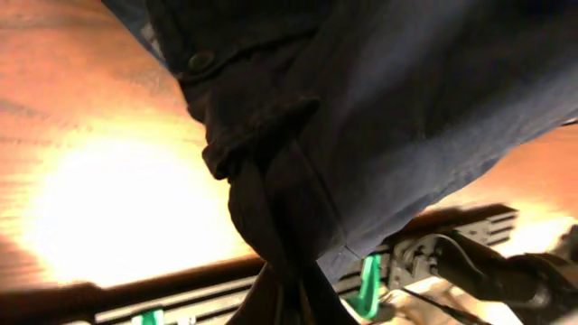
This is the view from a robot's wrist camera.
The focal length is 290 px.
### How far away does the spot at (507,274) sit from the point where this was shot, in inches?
about 12.2 in

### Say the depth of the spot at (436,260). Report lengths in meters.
about 0.397 m

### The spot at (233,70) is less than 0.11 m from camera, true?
no

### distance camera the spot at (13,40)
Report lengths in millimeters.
about 173 mm

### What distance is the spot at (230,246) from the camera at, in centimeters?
about 27.6 cm

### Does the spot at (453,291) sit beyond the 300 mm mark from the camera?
yes

